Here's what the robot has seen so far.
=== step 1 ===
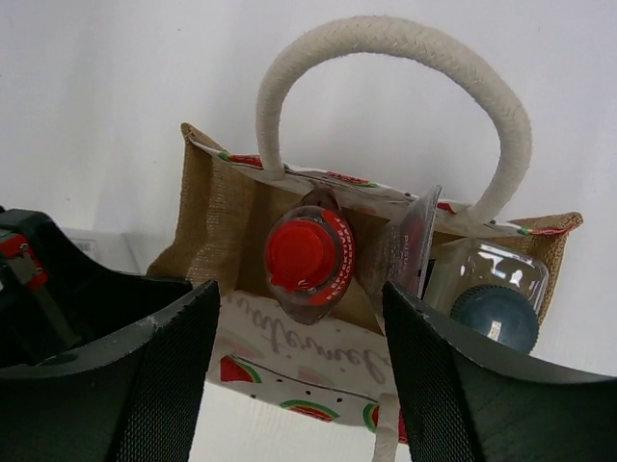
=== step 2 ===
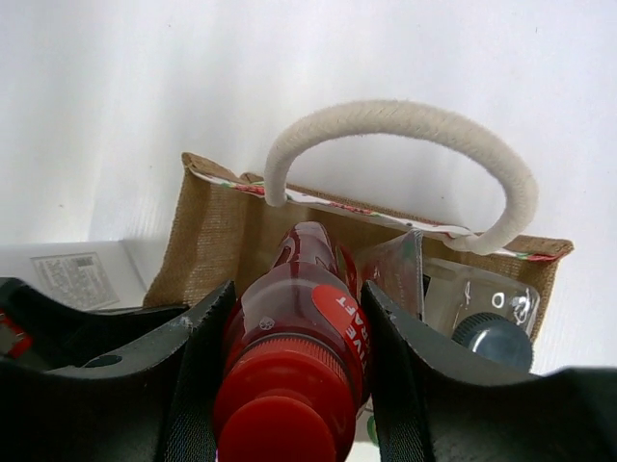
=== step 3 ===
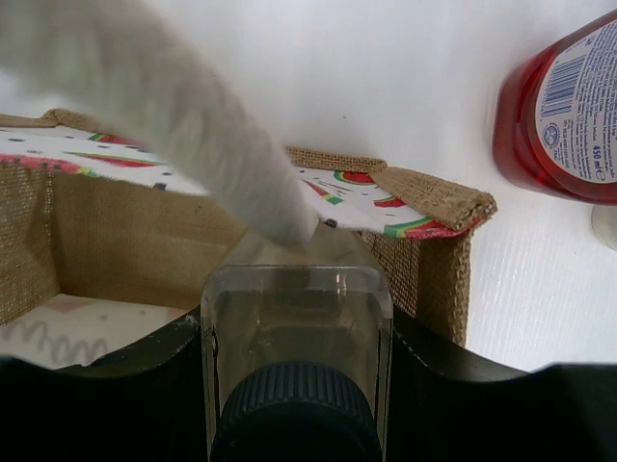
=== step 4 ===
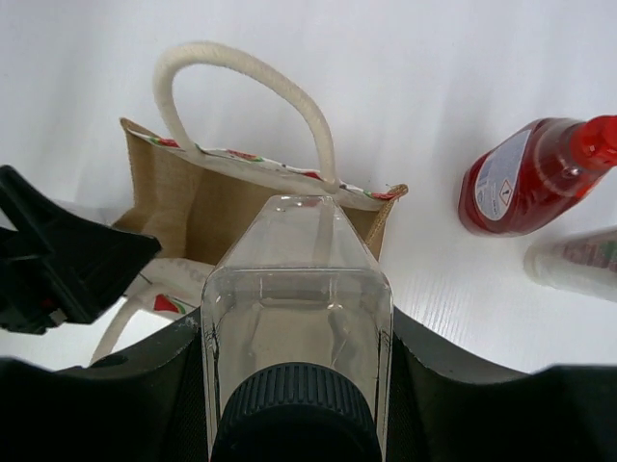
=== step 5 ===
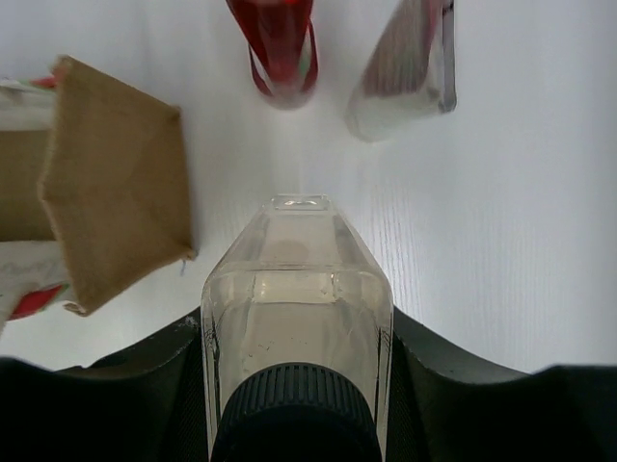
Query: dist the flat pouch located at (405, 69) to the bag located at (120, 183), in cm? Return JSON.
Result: {"value_cm": 18.4}
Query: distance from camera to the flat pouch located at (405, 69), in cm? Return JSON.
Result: {"value_cm": 18.8}
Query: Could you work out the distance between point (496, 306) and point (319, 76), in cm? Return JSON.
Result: {"value_cm": 26.7}
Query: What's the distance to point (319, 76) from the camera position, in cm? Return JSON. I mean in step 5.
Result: {"value_cm": 33.3}
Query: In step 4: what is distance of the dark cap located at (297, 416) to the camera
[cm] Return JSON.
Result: {"value_cm": 7.2}
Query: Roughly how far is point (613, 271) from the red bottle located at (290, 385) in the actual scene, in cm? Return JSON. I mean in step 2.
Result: {"value_cm": 39.2}
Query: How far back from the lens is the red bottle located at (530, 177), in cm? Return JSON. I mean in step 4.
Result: {"value_cm": 25.7}
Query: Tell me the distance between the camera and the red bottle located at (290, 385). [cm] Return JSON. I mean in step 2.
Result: {"value_cm": 7.4}
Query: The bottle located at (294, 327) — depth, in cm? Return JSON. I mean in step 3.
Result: {"value_cm": 9.3}
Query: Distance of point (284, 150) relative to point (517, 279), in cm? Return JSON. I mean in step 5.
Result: {"value_cm": 24.7}
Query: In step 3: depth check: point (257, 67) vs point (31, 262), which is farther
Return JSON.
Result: {"value": "point (257, 67)"}
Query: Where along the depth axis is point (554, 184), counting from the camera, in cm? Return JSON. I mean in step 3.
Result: {"value_cm": 20.0}
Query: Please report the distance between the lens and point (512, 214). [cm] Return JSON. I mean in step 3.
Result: {"value_cm": 25.3}
